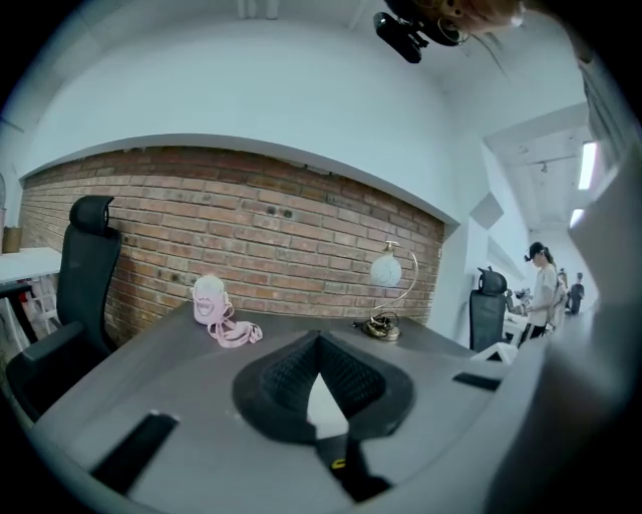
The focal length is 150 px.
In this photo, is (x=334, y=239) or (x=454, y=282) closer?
(x=334, y=239)

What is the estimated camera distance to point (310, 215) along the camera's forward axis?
0.65 m

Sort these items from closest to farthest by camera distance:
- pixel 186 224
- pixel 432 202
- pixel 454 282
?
pixel 186 224 < pixel 432 202 < pixel 454 282

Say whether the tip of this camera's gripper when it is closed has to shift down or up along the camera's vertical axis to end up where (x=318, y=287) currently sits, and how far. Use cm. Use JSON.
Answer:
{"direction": "down", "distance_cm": 8.9}

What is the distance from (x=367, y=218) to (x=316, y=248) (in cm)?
30.8

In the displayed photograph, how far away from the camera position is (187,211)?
505 millimetres

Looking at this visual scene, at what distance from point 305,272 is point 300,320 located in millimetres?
211

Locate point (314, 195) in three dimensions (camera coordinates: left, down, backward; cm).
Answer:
(2.8, -27.6, -65.3)

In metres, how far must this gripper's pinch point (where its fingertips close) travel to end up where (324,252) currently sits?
0.57

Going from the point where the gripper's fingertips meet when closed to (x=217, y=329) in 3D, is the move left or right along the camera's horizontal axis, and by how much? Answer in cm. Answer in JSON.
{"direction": "left", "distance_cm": 33.3}

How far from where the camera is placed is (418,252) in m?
0.85

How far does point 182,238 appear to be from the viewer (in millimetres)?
506

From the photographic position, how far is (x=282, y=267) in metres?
0.63

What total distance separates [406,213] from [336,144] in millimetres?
562

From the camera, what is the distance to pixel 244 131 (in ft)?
1.40

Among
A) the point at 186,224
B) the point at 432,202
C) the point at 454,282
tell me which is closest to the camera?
the point at 186,224

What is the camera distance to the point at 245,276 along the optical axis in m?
0.59

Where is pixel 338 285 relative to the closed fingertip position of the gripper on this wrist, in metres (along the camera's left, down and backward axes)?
(-0.077, 0.086, -0.597)

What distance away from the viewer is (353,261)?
724mm

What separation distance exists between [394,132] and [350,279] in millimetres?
798

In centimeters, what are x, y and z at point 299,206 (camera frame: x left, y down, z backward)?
(9.2, -21.9, -63.8)

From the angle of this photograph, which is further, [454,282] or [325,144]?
[454,282]

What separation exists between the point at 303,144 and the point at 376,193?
0.45 m

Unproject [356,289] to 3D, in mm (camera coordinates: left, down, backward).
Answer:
(-180, 166, -736)

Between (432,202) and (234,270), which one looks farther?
(432,202)

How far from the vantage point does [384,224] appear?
0.77m

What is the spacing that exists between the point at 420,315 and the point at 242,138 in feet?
4.49
